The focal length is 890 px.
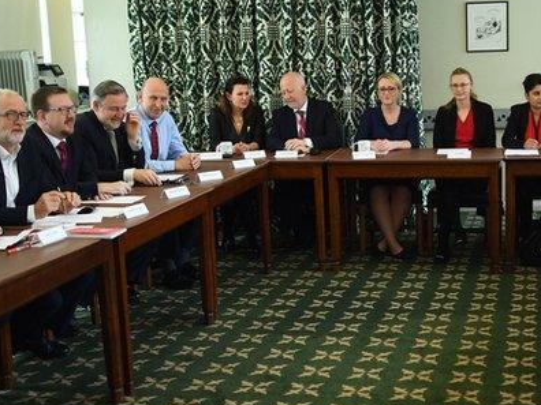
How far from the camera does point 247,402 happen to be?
3.69 metres

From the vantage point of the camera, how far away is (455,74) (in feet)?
20.4

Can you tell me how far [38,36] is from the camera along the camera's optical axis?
8.75 m

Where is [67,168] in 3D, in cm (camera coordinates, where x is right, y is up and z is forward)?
(-110, 19, 500)

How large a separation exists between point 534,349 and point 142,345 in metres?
1.93

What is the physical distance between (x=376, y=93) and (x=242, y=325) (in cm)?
300

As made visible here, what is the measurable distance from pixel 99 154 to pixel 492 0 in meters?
4.76

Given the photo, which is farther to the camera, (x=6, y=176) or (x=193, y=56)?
(x=193, y=56)

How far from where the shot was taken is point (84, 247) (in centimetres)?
348

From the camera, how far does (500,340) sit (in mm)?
4287

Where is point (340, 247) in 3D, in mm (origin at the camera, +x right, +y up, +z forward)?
(487, -310, 6088)

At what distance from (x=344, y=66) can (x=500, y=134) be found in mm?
2203

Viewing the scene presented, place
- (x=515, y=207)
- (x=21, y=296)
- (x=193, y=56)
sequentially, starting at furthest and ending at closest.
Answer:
(x=193, y=56) > (x=515, y=207) > (x=21, y=296)

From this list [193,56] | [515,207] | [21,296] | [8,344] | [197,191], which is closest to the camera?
[21,296]

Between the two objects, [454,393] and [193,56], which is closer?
[454,393]

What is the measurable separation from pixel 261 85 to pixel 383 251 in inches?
92.6

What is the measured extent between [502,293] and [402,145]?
1606mm

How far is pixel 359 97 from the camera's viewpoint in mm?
7773

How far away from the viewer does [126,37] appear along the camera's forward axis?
407 inches

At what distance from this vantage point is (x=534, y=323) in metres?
4.52

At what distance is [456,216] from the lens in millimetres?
6140

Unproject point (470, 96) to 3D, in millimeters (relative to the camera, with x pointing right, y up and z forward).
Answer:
(1465, 779, 6414)

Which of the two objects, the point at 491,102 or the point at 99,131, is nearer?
the point at 99,131
